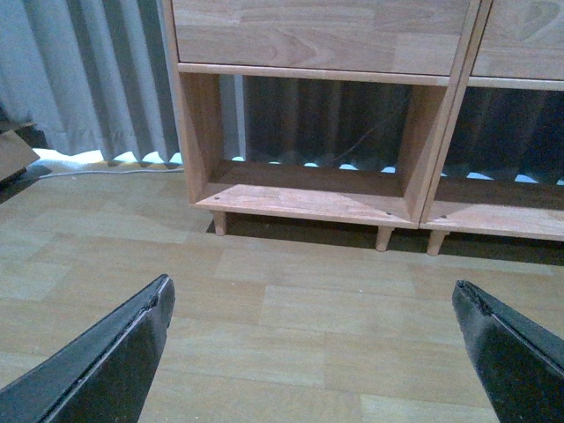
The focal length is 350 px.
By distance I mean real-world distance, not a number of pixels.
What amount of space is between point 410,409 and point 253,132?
2.832ft

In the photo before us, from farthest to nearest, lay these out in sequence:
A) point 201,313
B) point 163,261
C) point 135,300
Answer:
1. point 163,261
2. point 201,313
3. point 135,300

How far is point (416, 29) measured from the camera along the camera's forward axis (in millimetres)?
655

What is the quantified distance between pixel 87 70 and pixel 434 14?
3.232 ft

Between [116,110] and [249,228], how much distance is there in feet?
2.029

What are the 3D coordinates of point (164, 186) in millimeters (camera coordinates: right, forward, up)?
(-408, 1222, 104)

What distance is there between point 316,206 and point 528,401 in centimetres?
87.3

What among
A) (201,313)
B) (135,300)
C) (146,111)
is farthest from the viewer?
(146,111)

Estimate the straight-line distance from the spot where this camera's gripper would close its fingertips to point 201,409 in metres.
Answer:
0.608

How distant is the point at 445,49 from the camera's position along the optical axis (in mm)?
667

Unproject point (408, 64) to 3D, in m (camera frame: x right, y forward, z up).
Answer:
(0.251, 0.692, 0.300)

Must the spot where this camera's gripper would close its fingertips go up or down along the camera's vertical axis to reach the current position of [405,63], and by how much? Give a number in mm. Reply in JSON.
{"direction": "up", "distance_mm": 323}

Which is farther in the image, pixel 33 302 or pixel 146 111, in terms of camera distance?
pixel 146 111

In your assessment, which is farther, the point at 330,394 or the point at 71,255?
the point at 71,255

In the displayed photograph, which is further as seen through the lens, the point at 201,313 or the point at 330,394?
the point at 201,313

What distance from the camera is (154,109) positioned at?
3.745ft

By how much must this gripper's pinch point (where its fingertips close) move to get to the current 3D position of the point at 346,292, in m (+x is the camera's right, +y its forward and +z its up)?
(0.145, 0.732, -0.158)

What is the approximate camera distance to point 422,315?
0.778 meters

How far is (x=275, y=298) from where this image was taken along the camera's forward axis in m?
0.813

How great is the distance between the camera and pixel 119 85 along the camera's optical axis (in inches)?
43.25

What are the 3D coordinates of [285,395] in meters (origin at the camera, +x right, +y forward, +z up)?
(0.006, 0.628, -0.321)

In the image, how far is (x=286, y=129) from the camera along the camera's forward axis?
110.9 cm

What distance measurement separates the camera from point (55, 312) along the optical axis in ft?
2.502

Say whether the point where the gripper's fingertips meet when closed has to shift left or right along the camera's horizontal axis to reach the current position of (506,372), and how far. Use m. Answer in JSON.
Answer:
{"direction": "right", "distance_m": 0.044}

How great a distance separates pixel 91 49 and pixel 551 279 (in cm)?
142.9

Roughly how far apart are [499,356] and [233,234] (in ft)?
3.103

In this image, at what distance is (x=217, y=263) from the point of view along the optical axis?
90.6 centimetres
